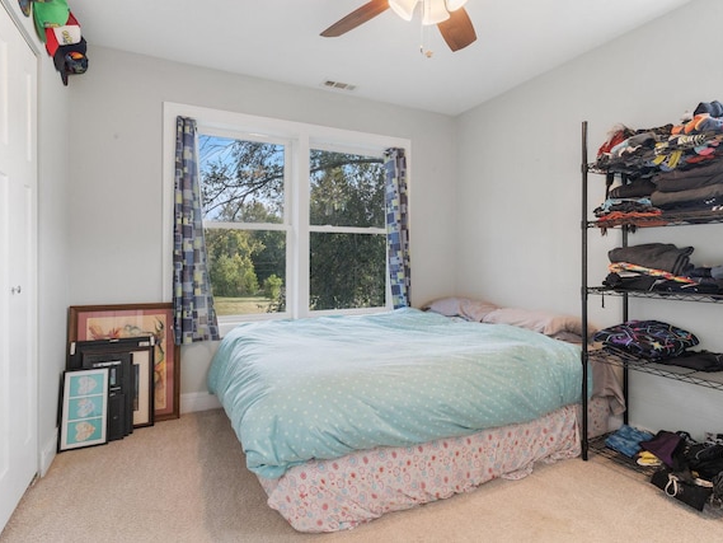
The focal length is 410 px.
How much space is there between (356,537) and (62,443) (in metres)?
1.93

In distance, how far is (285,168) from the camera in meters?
3.59

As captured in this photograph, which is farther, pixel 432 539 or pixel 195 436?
pixel 195 436

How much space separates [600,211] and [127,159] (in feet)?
10.3

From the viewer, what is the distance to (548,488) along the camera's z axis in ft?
6.73

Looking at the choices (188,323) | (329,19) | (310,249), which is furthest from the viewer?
(310,249)

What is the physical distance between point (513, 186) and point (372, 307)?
1.68 meters

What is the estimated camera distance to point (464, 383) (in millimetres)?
1956

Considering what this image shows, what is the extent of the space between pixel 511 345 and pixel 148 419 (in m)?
2.45

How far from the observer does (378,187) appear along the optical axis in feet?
13.2

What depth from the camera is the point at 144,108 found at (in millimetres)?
2943

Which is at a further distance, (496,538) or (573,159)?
(573,159)

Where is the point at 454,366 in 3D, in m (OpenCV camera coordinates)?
(0.45, 0.47, 2.01)

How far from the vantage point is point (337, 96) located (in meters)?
3.63

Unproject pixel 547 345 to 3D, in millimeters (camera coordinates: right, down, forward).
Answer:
(1100, 438, 2460)

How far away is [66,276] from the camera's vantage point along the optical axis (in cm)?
267

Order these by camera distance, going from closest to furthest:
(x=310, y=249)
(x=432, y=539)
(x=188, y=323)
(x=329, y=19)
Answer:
(x=432, y=539)
(x=329, y=19)
(x=188, y=323)
(x=310, y=249)

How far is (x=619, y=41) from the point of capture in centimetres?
272

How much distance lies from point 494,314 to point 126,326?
2.74 metres

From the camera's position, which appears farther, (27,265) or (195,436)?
(195,436)

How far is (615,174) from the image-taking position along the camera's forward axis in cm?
257

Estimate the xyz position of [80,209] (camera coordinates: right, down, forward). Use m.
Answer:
(-1.94, -0.43, 2.76)

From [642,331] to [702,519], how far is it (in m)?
0.87
